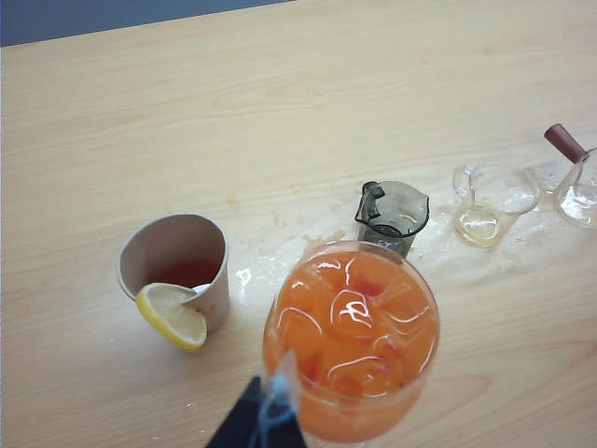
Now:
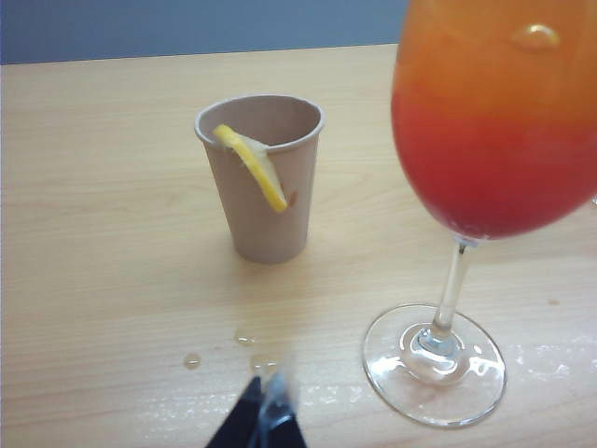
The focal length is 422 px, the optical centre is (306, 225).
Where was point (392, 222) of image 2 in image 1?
hidden
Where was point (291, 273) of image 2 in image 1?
[220, 343]
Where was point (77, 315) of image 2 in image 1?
[55, 411]
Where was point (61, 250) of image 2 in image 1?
[21, 345]
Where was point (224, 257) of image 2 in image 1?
hidden
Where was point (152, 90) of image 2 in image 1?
[52, 104]
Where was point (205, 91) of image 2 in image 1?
[110, 101]
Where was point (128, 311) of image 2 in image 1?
[95, 401]
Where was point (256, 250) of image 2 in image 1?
hidden
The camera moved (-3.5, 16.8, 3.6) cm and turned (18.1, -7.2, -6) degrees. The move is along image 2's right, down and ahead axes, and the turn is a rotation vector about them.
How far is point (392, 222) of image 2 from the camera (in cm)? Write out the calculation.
In image 1: hidden, so can't triangulate
Depth by eye ≈ 32.2 cm
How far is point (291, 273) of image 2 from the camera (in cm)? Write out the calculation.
In image 1: (220, 343)
Lens distortion: small
Without the rotation = (220, 343) rotated by (-18.1, 7.2, 6) degrees = (245, 493)
Parallax in y = 493 - 273 = 220 px
Pixels from centre = 493 - 225 = 268 px
Depth = (focal length * move down - pixels from centre * move ahead) / parallax = (422 * 16.8 - 268 * 3.6) / 220 = (7089.6 - 964.8) / 220 = 6124.8 / 220 = 27.8 cm
